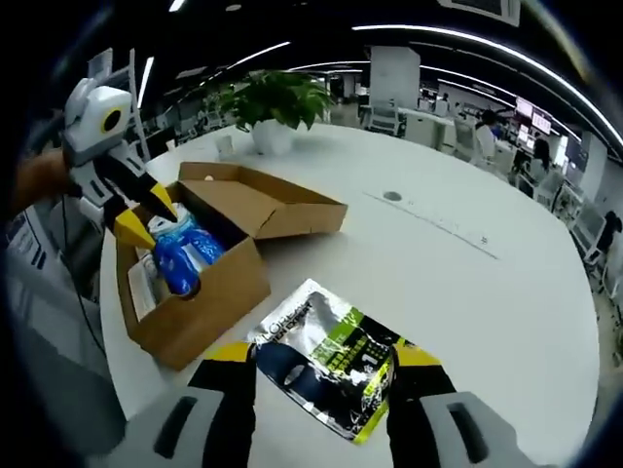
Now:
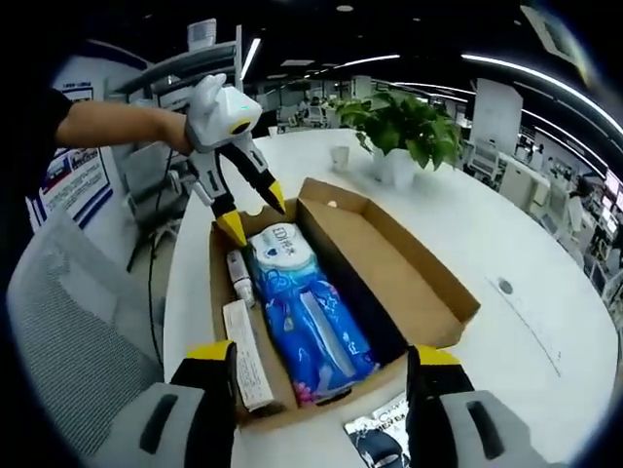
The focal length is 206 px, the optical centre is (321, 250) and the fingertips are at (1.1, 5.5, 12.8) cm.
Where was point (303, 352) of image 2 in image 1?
[183, 281]
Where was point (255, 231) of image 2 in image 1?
[149, 217]
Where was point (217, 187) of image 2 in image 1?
[103, 193]
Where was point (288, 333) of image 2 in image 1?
[172, 271]
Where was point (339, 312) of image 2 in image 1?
[209, 245]
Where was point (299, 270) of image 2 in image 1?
[179, 227]
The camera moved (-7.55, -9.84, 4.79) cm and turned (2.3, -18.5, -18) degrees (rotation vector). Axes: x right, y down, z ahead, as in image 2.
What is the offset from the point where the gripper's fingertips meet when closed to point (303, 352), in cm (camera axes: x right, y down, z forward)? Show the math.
Match in image 1: (183, 281)
Lens distortion: too large to triangulate
Depth ≈ 18.8 cm
Right of the camera ≈ -1.9 cm
Down from the camera ≈ 10.3 cm
Offset = (right, down, depth) - fingertips = (-1.9, 10.3, 18.8) - (1.1, 5.5, 12.8) = (-3.0, 4.8, 6.0) cm
Would the fingertips close on that exact spot? no
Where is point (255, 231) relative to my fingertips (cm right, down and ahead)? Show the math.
Match in image 1: (149, 217)
Lens distortion: too large to triangulate
Depth ≈ 34.0 cm
Right of the camera ≈ -11.4 cm
Down from the camera ≈ -3.2 cm
Offset = (right, down, depth) - fingertips = (-11.4, -3.2, 34.0) - (1.1, 5.5, 12.8) = (-12.5, -8.7, 21.2) cm
Would the fingertips close on that exact spot? no
